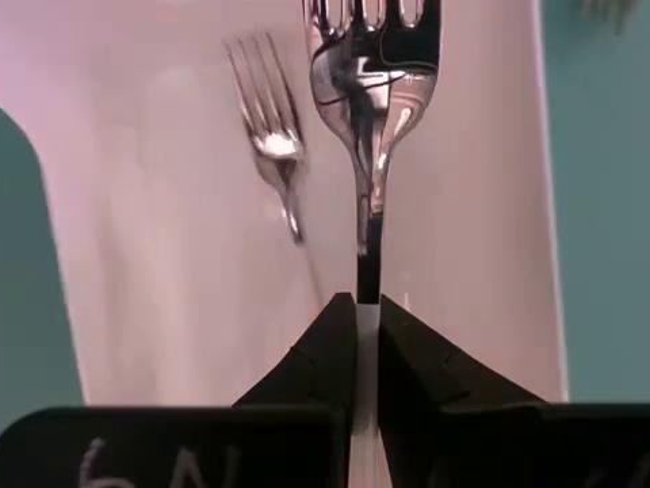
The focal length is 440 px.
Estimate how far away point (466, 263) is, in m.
0.18
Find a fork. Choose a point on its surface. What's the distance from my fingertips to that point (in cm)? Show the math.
Where the fingertips would meet: at (369, 314), depth ~ 10.9 cm
Fork: at (267, 106), depth ~ 17.6 cm
Ahead = object depth - fingertip depth = 17.6 - 10.9 = 6.7 cm
Right of the fingertips ~ -3.4 cm
Down from the fingertips ~ -7.1 cm
Distance = sqrt(ahead**2 + right**2 + down**2) = sqrt(6.7**2 + (-3.4)**2 + (-7.1)**2) = 10.3 cm
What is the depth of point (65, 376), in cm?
19.5
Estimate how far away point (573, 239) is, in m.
0.18
